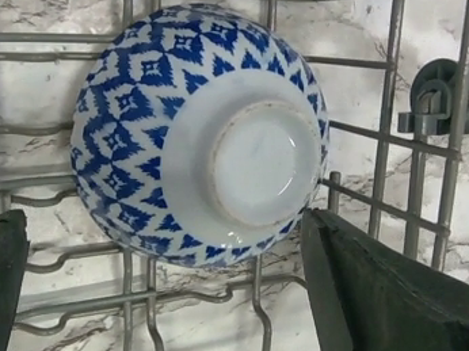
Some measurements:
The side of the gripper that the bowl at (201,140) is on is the right.
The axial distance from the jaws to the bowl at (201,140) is 43 mm.
